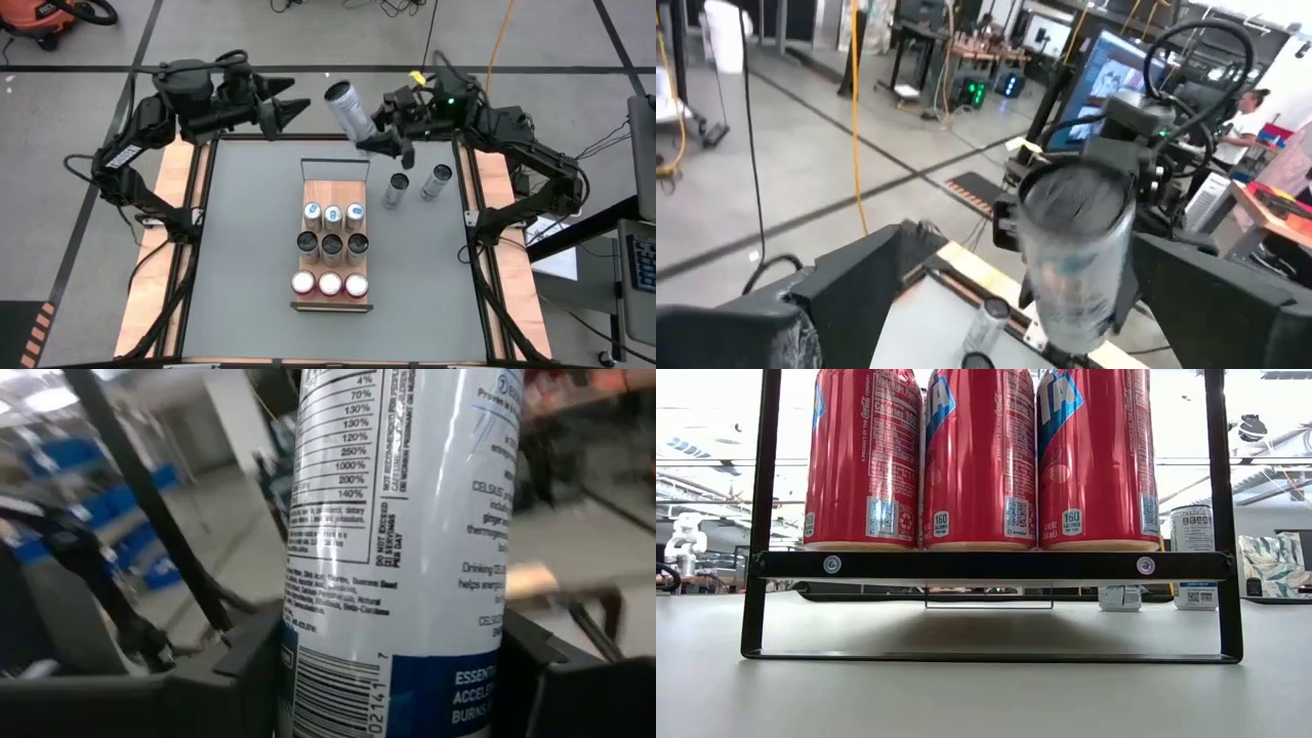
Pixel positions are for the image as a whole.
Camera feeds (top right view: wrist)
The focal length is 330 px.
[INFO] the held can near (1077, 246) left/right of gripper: right
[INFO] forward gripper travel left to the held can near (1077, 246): 0.036 meters
